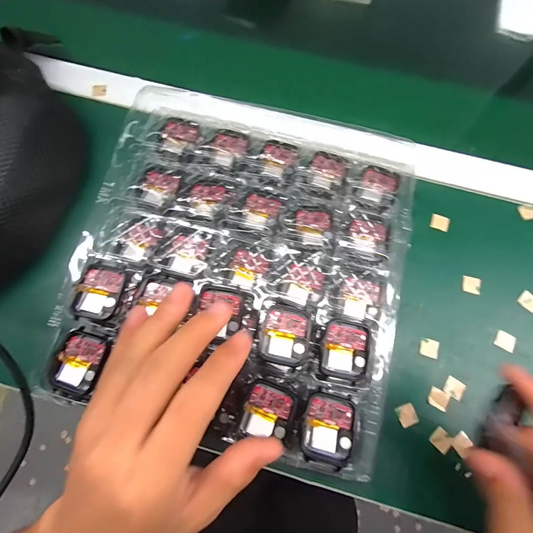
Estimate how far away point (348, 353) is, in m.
0.217
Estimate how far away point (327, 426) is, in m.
0.206
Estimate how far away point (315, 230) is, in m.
0.250
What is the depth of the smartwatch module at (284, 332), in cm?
22.3
